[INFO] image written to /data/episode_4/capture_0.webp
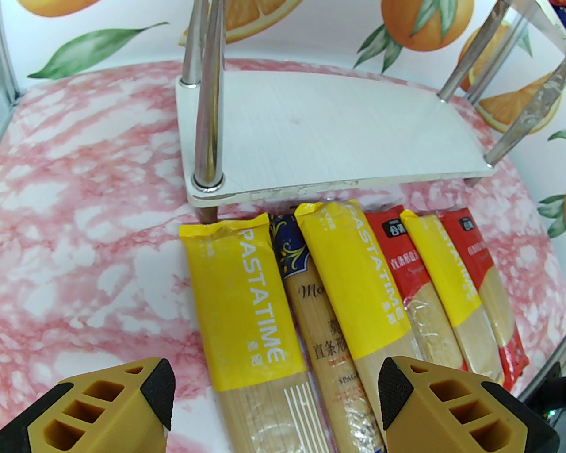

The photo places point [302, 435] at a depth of 207 mm.
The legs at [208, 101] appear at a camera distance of 171 mm.
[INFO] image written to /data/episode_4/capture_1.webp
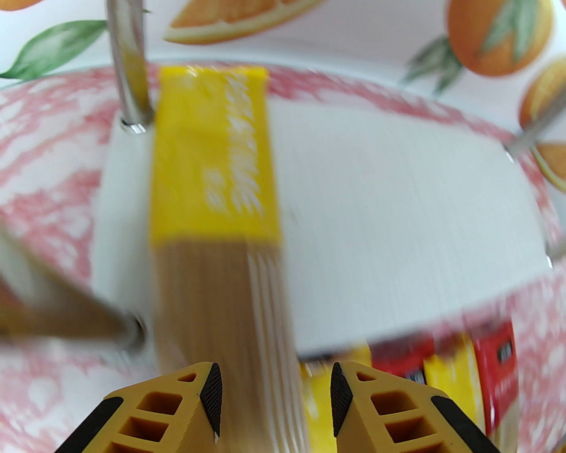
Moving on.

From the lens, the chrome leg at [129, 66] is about 150 mm away.
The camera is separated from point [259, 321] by 134 mm.
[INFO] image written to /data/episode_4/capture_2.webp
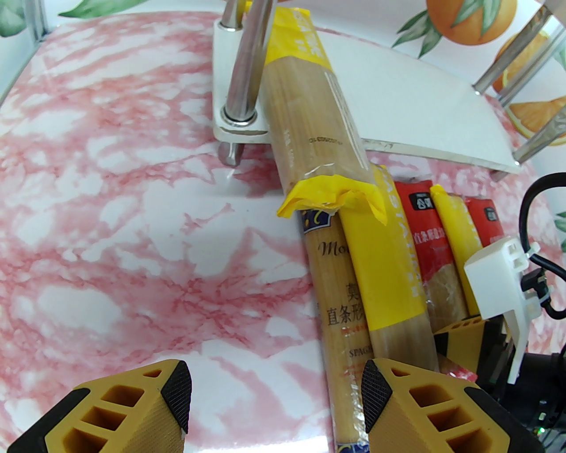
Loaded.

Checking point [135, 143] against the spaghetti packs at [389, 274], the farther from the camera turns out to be point [135, 143].
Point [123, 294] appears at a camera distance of 219 mm.
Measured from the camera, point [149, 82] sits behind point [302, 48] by 68 mm.
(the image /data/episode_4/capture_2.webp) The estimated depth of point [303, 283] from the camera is 262 mm.
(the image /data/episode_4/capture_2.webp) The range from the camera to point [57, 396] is 165 mm.
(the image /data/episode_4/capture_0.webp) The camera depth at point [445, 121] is 423 mm.
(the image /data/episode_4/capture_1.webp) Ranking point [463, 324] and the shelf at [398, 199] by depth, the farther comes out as point [463, 324].
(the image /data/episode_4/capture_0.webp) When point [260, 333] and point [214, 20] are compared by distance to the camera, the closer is point [214, 20].
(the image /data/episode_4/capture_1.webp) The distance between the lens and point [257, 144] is 178 mm.
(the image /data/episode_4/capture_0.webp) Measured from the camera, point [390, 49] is 543 mm away.
